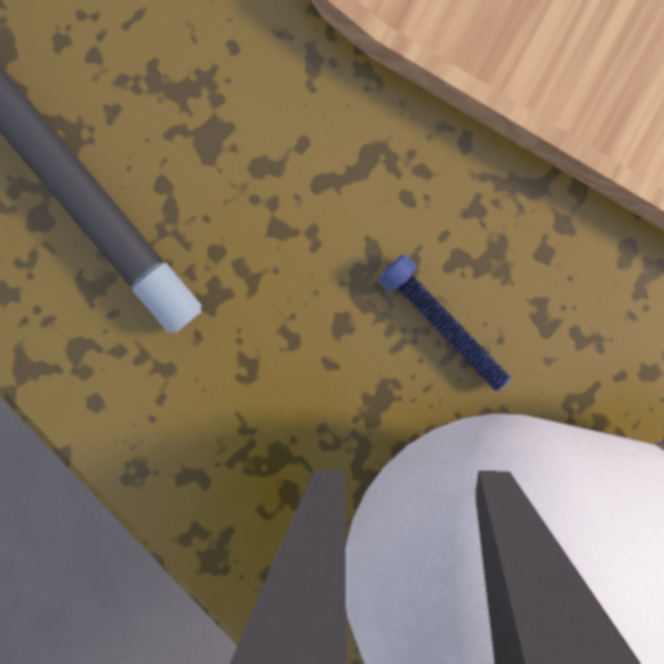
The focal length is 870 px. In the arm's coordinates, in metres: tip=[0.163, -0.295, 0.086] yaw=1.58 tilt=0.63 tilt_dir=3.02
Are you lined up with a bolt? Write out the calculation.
Bolt: pixel (443, 321)
Spot straight below the gripper: (352, 414)
Offset right in the image: about 0.018 m
Offset up in the image: about 0.020 m
Image right, in the arm's axes = (cos(yaw), sin(yaw)) = (cos(1.58), sin(1.58)) = (-0.009, 1.000)
Image up, in the arm's axes = (-sin(yaw), cos(yaw)) = (-1.000, -0.009)
Move = offset right * image right + offset up * image up = 0.018 * (-0.009, 1.000) + 0.020 * (-1.000, -0.009) = (-0.020, 0.018) m
Goal = tip + move = (0.163, -0.295) + (-0.020, 0.018) = (0.143, -0.277) m
Distance to move = sqrt((-0.020)^2 + 0.018^2) = 0.027 m
Lined up (within 0.02 m)? 0.027 >= 0.02, so no
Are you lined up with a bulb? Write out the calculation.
Bulb: pixel (598, 511)
Spot straight below the gripper: (352, 414)
Offset right in the image: about 0.033 m
Offset up in the image: about -0.008 m
Image right, in the arm's axes = (cos(yaw), sin(yaw)) = (cos(1.58), sin(1.58)) = (-0.009, 1.000)
Image up, in the arm's axes = (-sin(yaw), cos(yaw)) = (-1.000, -0.009)
Move = offset right * image right + offset up * image up = 0.033 * (-0.009, 1.000) + (-0.008) * (-1.000, -0.009) = (0.008, 0.033) m
Goal = tip + move = (0.163, -0.295) + (0.008, 0.033) = (0.171, -0.262) m
Distance to move = sqrt(0.008^2 + 0.033^2) = 0.034 m
Lined up (within 0.02 m)? 0.034 >= 0.02, so no
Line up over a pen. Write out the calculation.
Pen: pixel (50, 159)
Spot straight below the gripper: (352, 414)
Offset right in the image: about -0.060 m
Offset up in the image: about 0.052 m
Image right, in the arm's axes = (cos(yaw), sin(yaw)) = (cos(1.58), sin(1.58)) = (-0.009, 1.000)
Image up, in the arm's axes = (-sin(yaw), cos(yaw)) = (-1.000, -0.009)
Move = offset right * image right + offset up * image up = -0.060 * (-0.009, 1.000) + 0.052 * (-1.000, -0.009) = (-0.051, -0.060) m
Goal = tip + move = (0.163, -0.295) + (-0.051, -0.060) = (0.112, -0.355) m
Distance to move = sqrt((-0.051)^2 + (-0.060)^2) = 0.079 m
Lined up before the move (within 0.02 m)? 0.079 >= 0.02, so no
